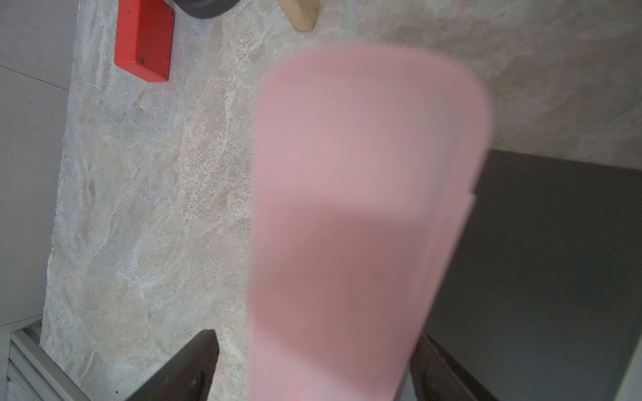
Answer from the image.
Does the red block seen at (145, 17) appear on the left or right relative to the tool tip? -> From what I can see, left.
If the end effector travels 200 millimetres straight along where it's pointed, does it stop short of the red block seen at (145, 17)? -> no
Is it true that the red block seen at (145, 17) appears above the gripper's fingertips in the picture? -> Yes.
